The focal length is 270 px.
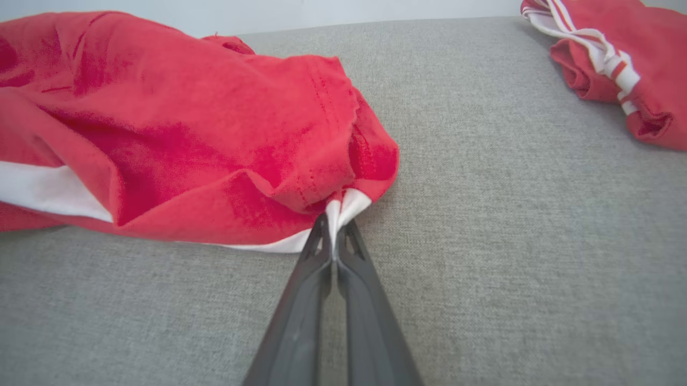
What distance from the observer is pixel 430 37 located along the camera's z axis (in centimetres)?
23.7

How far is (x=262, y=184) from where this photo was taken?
0.10 metres

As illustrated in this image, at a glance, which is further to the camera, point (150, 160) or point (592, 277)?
point (150, 160)

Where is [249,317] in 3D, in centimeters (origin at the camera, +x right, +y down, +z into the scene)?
(-3.7, 4.1, 10.3)

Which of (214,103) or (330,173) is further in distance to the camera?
(214,103)

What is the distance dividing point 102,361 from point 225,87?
0.13m

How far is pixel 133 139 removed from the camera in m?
0.13

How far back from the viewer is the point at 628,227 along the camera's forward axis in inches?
4.17

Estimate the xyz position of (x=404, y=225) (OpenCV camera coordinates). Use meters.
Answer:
(0.027, 0.006, 0.117)

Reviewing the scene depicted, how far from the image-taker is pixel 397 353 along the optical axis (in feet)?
0.18

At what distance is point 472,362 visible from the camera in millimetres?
86

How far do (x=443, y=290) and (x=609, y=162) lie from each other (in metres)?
0.11

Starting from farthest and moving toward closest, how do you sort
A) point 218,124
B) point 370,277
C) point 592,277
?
point 218,124, point 592,277, point 370,277

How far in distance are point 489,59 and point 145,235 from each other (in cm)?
24.8

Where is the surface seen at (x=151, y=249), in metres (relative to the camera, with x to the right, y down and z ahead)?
(-0.092, 0.018, 0.125)

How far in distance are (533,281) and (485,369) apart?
0.126 feet

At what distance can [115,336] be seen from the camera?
0.10m

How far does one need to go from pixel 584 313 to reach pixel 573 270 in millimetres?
16

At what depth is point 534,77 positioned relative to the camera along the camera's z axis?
0.573ft

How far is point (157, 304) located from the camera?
110mm

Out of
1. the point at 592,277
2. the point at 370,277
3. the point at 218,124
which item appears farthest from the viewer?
the point at 218,124

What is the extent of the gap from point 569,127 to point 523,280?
0.335 feet
